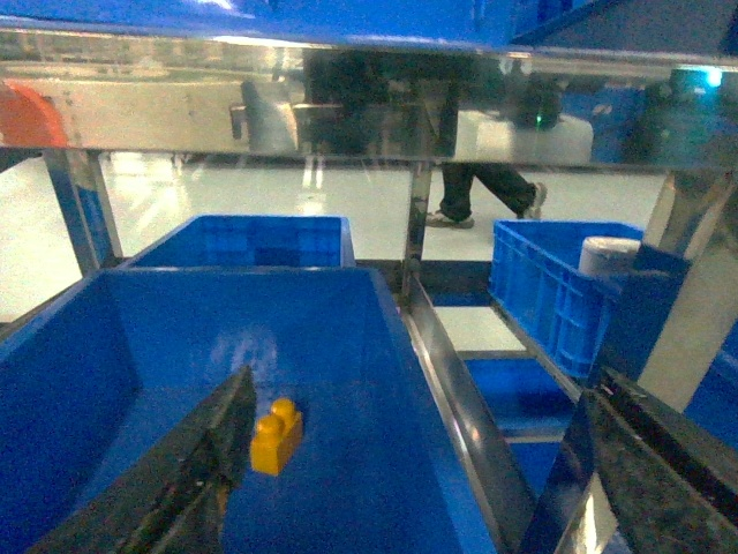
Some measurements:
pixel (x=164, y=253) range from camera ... 78.0 cm.
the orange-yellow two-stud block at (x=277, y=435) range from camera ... 48.3 cm.
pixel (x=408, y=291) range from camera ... 102.8 cm.
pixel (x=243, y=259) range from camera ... 102.1 cm.
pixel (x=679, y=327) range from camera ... 22.4 cm.
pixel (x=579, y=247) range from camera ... 107.8 cm.
